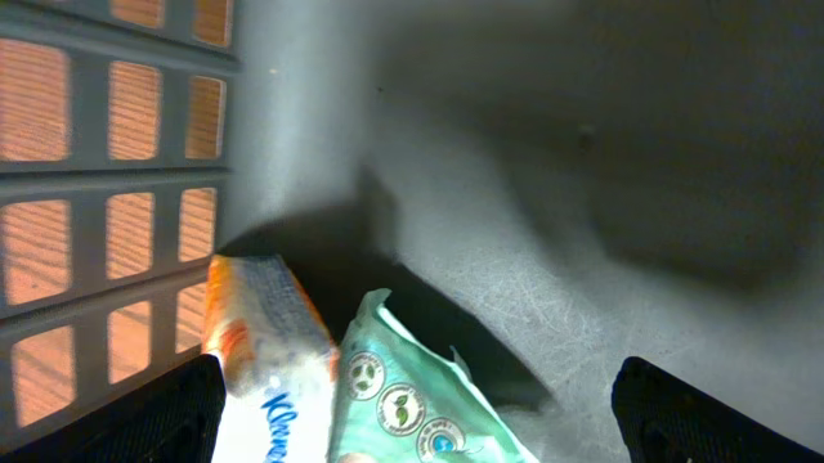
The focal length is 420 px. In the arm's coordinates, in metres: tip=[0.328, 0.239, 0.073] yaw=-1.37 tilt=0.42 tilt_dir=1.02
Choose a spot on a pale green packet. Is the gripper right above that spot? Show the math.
Pale green packet: pixel (416, 416)
Where the gripper would land: (459, 306)
Error right in the image ≈ -0.006 m
Error up in the image ≈ -0.023 m
Image right, in the arm's axes = (cos(yaw), sin(yaw)) = (cos(-1.37), sin(-1.37)) = (0.199, -0.980)
Image up, in the arm's axes = (-sin(yaw), cos(yaw)) = (0.980, 0.199)
Move = error right × image right + error up × image up = -0.006 × (0.199, -0.980) + (-0.023) × (0.980, 0.199) = (-0.024, 0.001) m
Target = tip + move = (0.328, 0.239) + (-0.024, 0.001) = (0.304, 0.240) m
Distance to move = √((-0.024)² + 0.001²) = 0.024 m
Lined up (within 0.02 m)? 0.024 ≥ 0.02, so no
